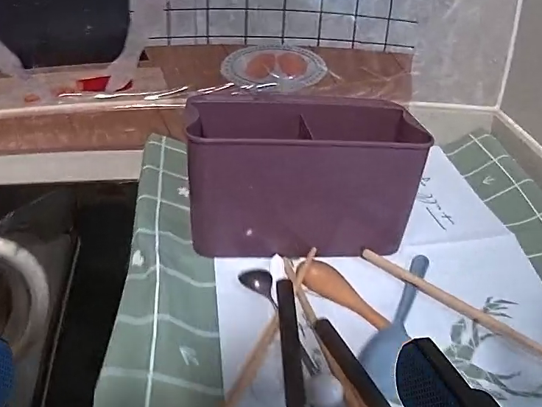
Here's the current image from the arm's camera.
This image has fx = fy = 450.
**Question:** Imagine someone sliding the purple holder box seen at x=289, y=175 over to the blue spoon seen at x=379, y=355. Right or left, in the image?
**Answer:** Right.

**Question:** Does the width of the purple holder box seen at x=289, y=175 exceed 83 millimeters?
**Answer:** Yes.

**Question:** In image coordinates, must the blue spoon seen at x=379, y=355 move up or down to reach the purple holder box seen at x=289, y=175?
**Answer:** Up.

